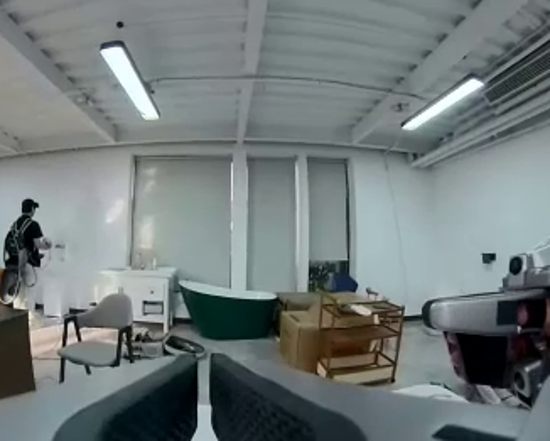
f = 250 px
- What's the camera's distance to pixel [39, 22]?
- 118.0 cm
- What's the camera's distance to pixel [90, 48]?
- 166.5 cm
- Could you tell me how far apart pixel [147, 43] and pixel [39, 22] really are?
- 96.0 cm
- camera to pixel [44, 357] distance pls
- 164.6 cm
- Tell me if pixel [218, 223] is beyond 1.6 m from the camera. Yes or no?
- yes
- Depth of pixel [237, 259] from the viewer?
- 375.8 cm
